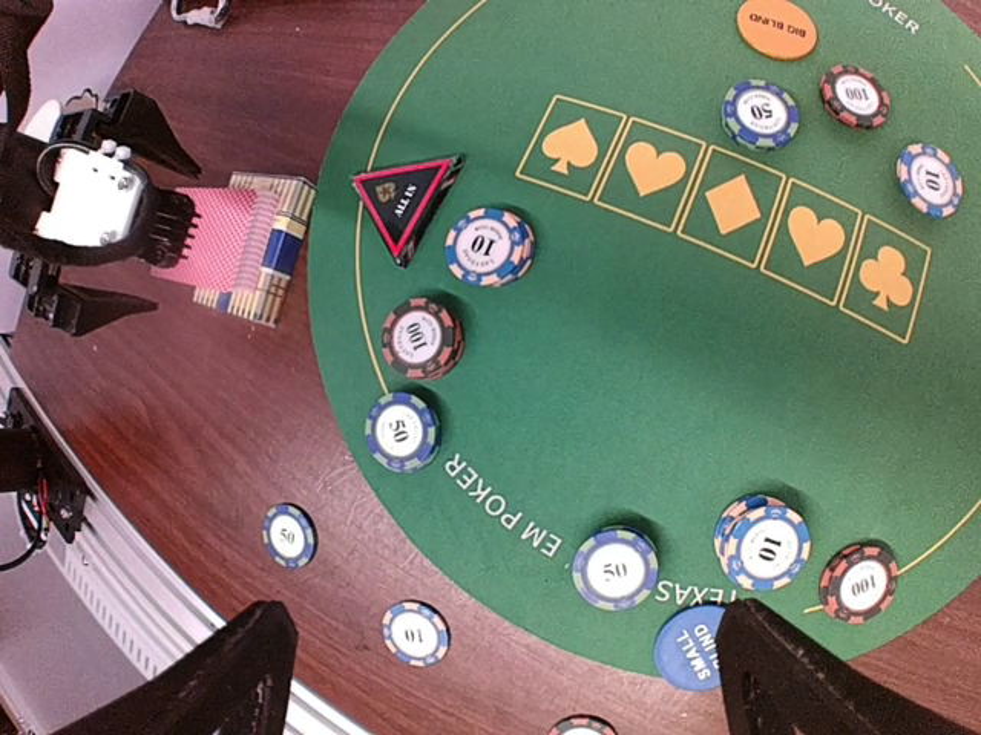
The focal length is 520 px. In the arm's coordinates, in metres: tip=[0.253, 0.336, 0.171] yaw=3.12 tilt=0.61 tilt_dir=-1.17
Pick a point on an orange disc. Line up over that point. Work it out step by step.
Orange disc: pixel (777, 29)
Where the gripper would land: (595, 516)
Gap right in the picture ≈ 0.129 m
Gap up in the picture ≈ 0.263 m
Picture right, in the arm's axes = (cos(yaw), sin(yaw)) = (cos(3.12), sin(3.12)) = (-1.000, 0.022)
Picture up, in the arm's axes = (-sin(yaw), cos(yaw)) = (-0.022, -1.000)
Move = gap right * picture right + gap up * picture up = 0.129 * (-1.000, 0.022) + 0.263 * (-0.022, -1.000) = (-0.135, -0.260) m
Target = tip + move = (0.253, 0.336) + (-0.135, -0.260) = (0.118, 0.076) m
Distance to move = sqrt((-0.135)^2 + (-0.260)^2) = 0.293 m
Lined up before the move (within 0.02 m)? 0.293 >= 0.02, so no
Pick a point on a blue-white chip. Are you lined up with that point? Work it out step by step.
Blue-white chip: pixel (287, 529)
Where the gripper would land: (595, 516)
Gap right in the picture ≈ -0.180 m
Gap up in the picture ≈ -0.017 m
Picture right, in the arm's axes = (cos(yaw), sin(yaw)) = (cos(3.12), sin(3.12)) = (-1.000, 0.022)
Picture up, in the arm's axes = (-sin(yaw), cos(yaw)) = (-0.022, -1.000)
Move = gap right * picture right + gap up * picture up = -0.180 * (-1.000, 0.022) + (-0.017) * (-0.022, -1.000) = (0.180, 0.013) m
Target = tip + move = (0.253, 0.336) + (0.180, 0.013) = (0.433, 0.349) m
Distance to move = sqrt(0.180^2 + 0.013^2) = 0.180 m
Lined up (within 0.02 m)? 0.180 >= 0.02, so no
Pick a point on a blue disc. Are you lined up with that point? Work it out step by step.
Blue disc: pixel (685, 657)
Where the gripper would land: (595, 516)
Gap right in the picture ≈ 0.047 m
Gap up in the picture ≈ -0.075 m
Picture right, in the arm's axes = (cos(yaw), sin(yaw)) = (cos(3.12), sin(3.12)) = (-1.000, 0.022)
Picture up, in the arm's axes = (-sin(yaw), cos(yaw)) = (-0.022, -1.000)
Move = gap right * picture right + gap up * picture up = 0.047 * (-1.000, 0.022) + (-0.075) * (-0.022, -1.000) = (-0.045, 0.076) m
Target = tip + move = (0.253, 0.336) + (-0.045, 0.076) = (0.208, 0.412) m
Distance to move = sqrt((-0.045)^2 + 0.076^2) = 0.088 m
Lined up (within 0.02 m)? 0.088 >= 0.02, so no
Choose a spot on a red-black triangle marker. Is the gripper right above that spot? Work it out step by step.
Red-black triangle marker: pixel (403, 198)
Where the gripper would land: (595, 516)
Gap right in the picture ≈ -0.094 m
Gap up in the picture ≈ 0.168 m
Picture right, in the arm's axes = (cos(yaw), sin(yaw)) = (cos(3.12), sin(3.12)) = (-1.000, 0.022)
Picture up, in the arm's axes = (-sin(yaw), cos(yaw)) = (-0.022, -1.000)
Move = gap right * picture right + gap up * picture up = -0.094 * (-1.000, 0.022) + 0.168 * (-0.022, -1.000) = (0.090, -0.170) m
Target = tip + move = (0.253, 0.336) + (0.090, -0.170) = (0.343, 0.166) m
Distance to move = sqrt(0.090^2 + (-0.170)^2) = 0.192 m
Lined up (within 0.02 m)? 0.192 >= 0.02, so no
